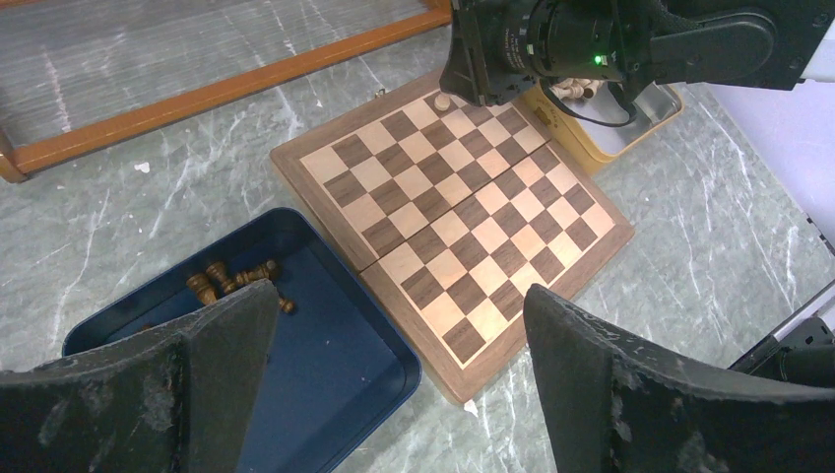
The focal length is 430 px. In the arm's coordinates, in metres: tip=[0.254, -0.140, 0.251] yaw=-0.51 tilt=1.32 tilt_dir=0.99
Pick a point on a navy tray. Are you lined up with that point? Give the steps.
Navy tray: at (325, 374)
Going straight down, the gripper lands at: (332, 371)
Gap right in the picture ≈ -0.006 m
Gap up in the picture ≈ -0.004 m
Picture right, in the arm's axes = (cos(yaw), sin(yaw)) = (cos(-0.51), sin(-0.51)) = (0.873, -0.488)
Picture up, in the arm's axes = (-sin(yaw), cos(yaw)) = (0.488, 0.873)
Move = gap right × picture right + gap up × picture up = -0.006 × (0.873, -0.488) + (-0.004) × (0.488, 0.873) = (-0.007, -0.001) m
Goal = tip + move = (0.254, -0.140) + (-0.007, -0.001) = (0.247, -0.141) m
Length of the move = √((-0.007)² + (-0.001)²) = 0.007 m
Lined up (within 0.02 m)? 0.007 < 0.02, so yes
